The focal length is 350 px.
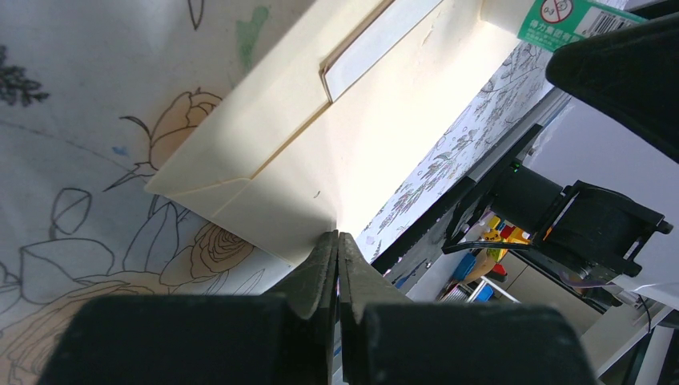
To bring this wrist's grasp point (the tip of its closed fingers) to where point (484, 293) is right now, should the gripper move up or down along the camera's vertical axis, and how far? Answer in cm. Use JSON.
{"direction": "down", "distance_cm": 118.8}

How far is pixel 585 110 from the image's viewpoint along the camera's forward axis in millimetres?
585

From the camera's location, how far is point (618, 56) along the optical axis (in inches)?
4.35

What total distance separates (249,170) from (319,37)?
0.04m

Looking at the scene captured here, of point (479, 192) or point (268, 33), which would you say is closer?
point (268, 33)

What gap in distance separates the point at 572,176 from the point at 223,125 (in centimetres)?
75.1

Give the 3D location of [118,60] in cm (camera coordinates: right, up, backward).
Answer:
(-3.5, 2.1, -5.4)

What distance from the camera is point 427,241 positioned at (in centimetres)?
31.9

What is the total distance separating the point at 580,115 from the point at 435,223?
0.47 m

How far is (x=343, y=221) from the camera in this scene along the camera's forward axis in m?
0.15

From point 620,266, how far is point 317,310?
349 millimetres

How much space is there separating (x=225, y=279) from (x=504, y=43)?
17.6 centimetres

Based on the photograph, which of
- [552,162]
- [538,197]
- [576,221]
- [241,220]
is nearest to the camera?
[241,220]

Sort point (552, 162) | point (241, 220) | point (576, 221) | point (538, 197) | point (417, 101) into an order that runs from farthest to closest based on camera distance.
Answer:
point (552, 162)
point (538, 197)
point (576, 221)
point (417, 101)
point (241, 220)

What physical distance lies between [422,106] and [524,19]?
0.05m

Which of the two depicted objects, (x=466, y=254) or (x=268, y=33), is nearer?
(x=268, y=33)

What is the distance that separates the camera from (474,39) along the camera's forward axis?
0.488ft

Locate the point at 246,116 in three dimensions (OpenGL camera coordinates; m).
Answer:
(-0.022, 0.018, -0.079)

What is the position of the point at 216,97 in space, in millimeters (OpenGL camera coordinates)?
(-26, 20, -71)

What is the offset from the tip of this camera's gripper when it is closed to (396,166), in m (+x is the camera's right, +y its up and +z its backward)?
(0.028, 0.033, -0.014)

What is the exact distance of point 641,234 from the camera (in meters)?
0.31

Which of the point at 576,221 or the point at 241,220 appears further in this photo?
the point at 576,221

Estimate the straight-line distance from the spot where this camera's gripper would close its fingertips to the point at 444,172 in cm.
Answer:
12.2

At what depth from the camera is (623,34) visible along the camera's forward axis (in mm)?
108

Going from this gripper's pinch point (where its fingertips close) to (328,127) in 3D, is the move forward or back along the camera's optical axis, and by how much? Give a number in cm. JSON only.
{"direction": "back", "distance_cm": 4.4}

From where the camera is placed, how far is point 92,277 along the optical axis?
7.2 centimetres

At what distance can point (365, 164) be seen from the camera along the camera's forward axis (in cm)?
13.7
